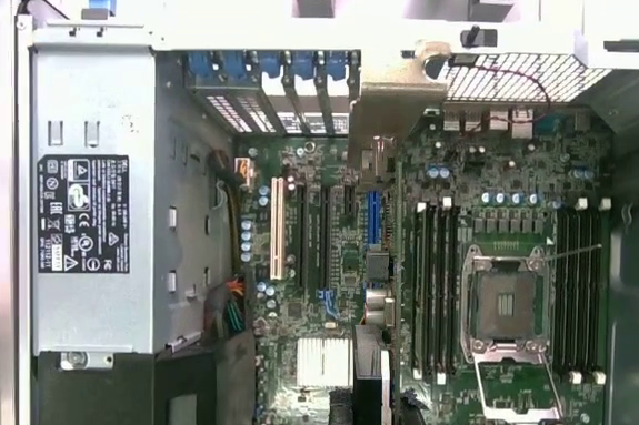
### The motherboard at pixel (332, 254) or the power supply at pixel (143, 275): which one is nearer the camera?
The nearer one is the power supply.

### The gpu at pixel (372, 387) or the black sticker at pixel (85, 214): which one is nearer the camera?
The nearer one is the gpu.

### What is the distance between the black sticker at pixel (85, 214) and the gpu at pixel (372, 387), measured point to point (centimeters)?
Looks like 19.7 centimeters.

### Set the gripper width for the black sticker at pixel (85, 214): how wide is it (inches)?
Looks like 2.0 inches.

